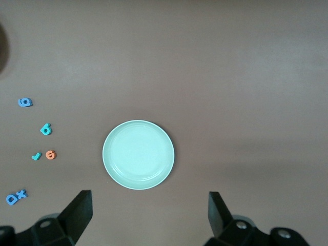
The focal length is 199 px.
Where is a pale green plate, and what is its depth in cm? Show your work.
Pixel: (138, 155)
Edges: (102, 155), (174, 155)
Span in pixels = 174 − 102 = 72 px
Physical span ≈ 20.0 cm
Depth = focal length × physical span ÷ span in pixels = 199 × 20.0 ÷ 72 = 55.3 cm
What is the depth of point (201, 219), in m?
0.592
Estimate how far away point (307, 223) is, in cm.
58.3
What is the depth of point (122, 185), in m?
0.562
